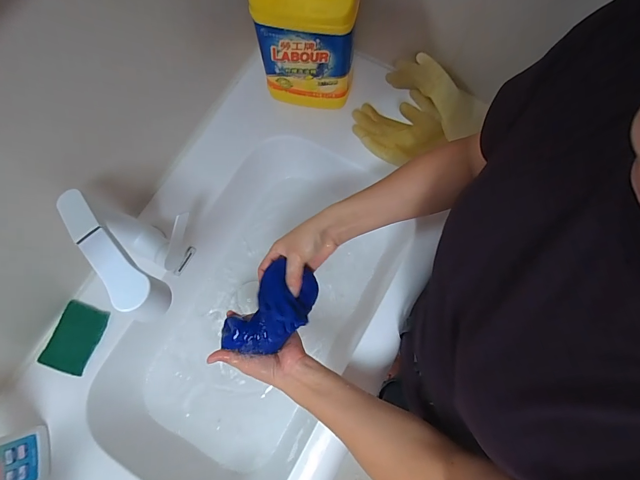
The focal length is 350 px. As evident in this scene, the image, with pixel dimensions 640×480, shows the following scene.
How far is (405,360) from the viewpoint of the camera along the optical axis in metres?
0.508

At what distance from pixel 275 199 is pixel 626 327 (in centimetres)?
59.1

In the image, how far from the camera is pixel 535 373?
0.720 feet

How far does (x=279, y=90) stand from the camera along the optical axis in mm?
603

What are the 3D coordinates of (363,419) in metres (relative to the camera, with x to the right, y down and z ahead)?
(0.052, 0.211, 0.415)

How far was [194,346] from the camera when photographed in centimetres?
65.1

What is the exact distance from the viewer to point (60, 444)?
1.664ft

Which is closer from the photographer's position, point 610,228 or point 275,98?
point 610,228

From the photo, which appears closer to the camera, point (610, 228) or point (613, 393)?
point (613, 393)

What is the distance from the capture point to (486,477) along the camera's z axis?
0.309m

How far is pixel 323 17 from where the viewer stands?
0.454m

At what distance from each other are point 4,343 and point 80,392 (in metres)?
0.245

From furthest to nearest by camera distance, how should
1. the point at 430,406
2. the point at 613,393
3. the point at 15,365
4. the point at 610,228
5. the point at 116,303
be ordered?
1. the point at 15,365
2. the point at 430,406
3. the point at 116,303
4. the point at 610,228
5. the point at 613,393

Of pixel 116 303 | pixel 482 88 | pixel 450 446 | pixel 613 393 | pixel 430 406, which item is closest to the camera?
pixel 613 393

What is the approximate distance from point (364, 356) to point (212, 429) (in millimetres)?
313

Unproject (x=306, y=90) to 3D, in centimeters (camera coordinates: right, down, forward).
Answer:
(-2.3, -24.8, 58.7)

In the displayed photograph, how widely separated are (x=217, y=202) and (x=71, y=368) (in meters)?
0.341

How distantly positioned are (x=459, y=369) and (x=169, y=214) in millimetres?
508

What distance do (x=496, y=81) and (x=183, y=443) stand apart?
0.810m

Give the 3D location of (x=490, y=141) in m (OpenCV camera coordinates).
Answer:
(0.181, -0.105, 0.374)

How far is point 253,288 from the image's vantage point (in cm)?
68.4

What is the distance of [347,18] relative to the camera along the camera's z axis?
0.449 meters

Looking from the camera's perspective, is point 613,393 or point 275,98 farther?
point 275,98
